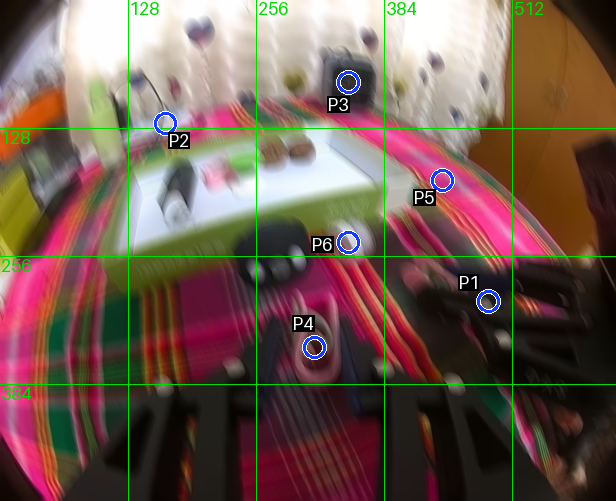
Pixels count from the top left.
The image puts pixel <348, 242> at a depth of 14.1 cm.
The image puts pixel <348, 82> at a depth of 36.6 cm.
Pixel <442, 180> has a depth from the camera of 25.4 cm.
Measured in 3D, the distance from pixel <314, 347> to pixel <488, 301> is 9.5 cm.
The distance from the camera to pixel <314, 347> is 11.9 cm.
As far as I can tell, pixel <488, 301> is 9.5 cm from the camera.
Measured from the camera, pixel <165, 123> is 32.2 cm away.
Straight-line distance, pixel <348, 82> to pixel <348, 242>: 41.2 cm.
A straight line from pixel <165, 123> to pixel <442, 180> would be 46.0 cm long.
